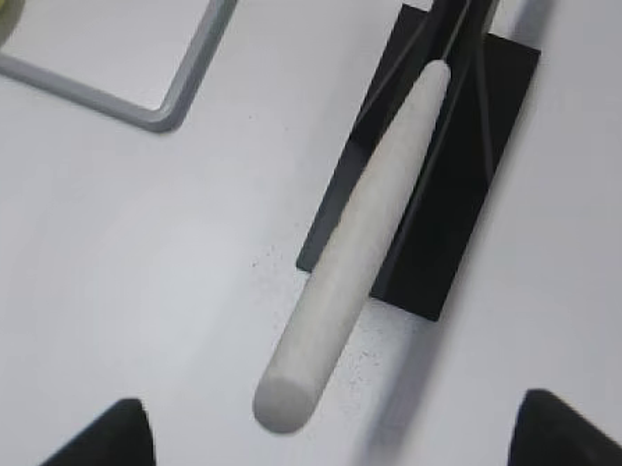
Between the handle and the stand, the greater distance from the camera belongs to the stand.
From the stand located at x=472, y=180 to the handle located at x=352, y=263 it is 16.7cm.
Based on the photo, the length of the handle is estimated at 13.1cm.
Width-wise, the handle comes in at 1.8cm.
